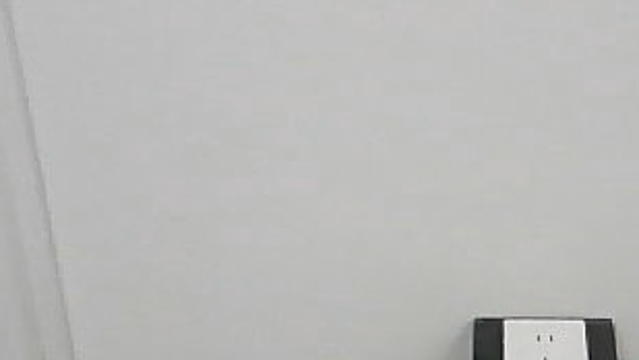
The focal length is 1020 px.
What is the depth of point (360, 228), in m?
1.028
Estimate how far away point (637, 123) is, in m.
0.981
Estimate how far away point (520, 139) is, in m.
0.989
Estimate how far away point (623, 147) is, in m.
0.990
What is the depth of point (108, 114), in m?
0.984
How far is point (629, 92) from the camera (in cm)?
96.7
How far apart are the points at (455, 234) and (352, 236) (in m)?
0.104
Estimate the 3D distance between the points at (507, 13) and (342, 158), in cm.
20.9
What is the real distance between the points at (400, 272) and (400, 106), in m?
0.171
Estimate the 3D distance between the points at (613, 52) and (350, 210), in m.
0.295
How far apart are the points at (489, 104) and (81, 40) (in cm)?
38.6
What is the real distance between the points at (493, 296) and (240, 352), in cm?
27.4
